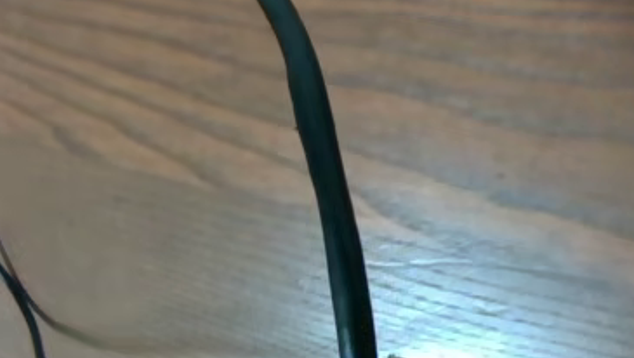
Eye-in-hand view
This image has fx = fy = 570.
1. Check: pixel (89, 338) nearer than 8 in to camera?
No.
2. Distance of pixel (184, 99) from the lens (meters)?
0.253 m.
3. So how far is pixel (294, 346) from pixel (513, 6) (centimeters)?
15.8 cm.
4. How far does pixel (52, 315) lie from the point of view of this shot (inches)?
12.5 in.
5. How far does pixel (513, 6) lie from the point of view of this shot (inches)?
7.2 in.
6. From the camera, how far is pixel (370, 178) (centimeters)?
21.3 cm.
